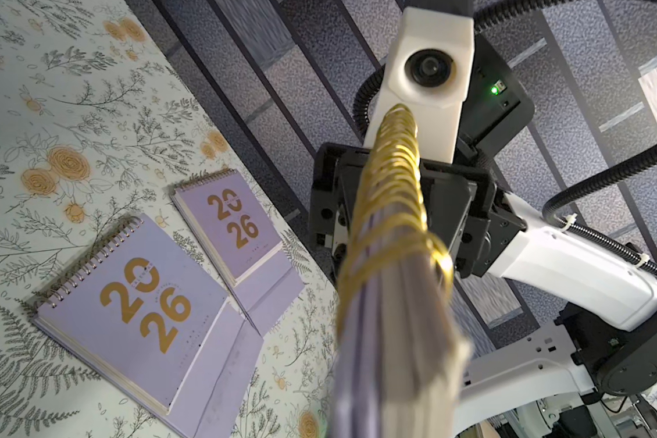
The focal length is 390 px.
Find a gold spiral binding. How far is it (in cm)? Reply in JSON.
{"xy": [135, 222], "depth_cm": 42.7}
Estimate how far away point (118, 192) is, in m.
0.443
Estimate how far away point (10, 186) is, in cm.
35.1
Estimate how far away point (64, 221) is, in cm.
37.6
